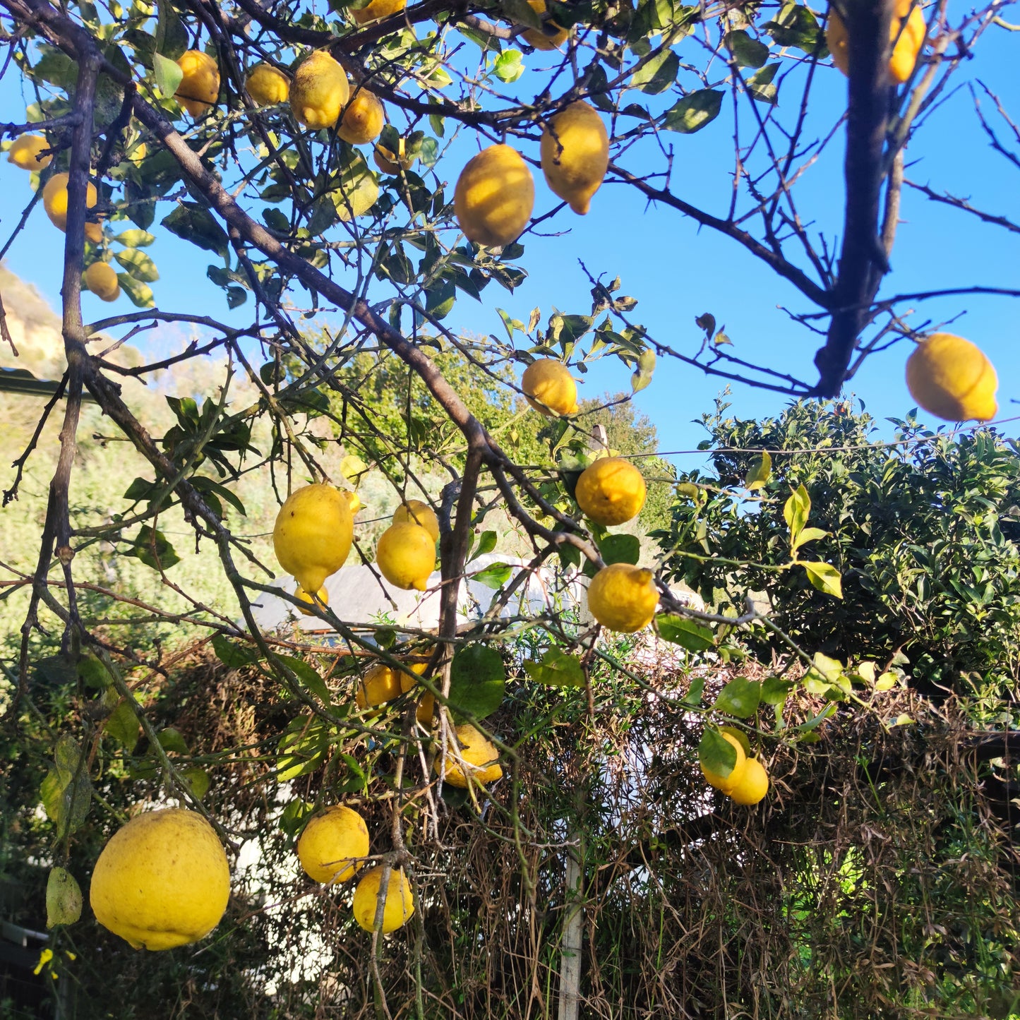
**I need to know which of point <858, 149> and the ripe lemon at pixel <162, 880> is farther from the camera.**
The ripe lemon at pixel <162, 880>.

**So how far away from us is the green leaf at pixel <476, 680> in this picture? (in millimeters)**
766 millimeters.

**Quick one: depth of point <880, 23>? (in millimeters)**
314 millimeters.

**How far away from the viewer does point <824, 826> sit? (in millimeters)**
1004 millimeters.

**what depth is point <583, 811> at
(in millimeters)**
1052 millimeters.

